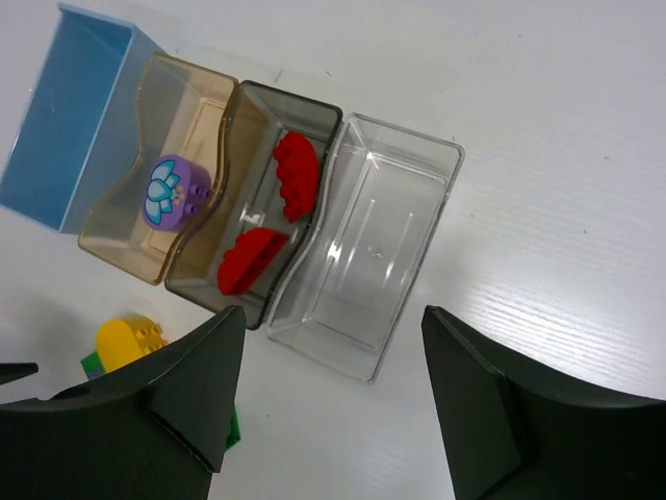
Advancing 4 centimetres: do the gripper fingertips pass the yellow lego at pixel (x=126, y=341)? nope
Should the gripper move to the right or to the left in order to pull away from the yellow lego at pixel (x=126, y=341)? right
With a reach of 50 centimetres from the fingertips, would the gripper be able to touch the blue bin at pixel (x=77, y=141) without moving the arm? yep
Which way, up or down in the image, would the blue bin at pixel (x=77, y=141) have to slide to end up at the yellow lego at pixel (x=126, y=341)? down
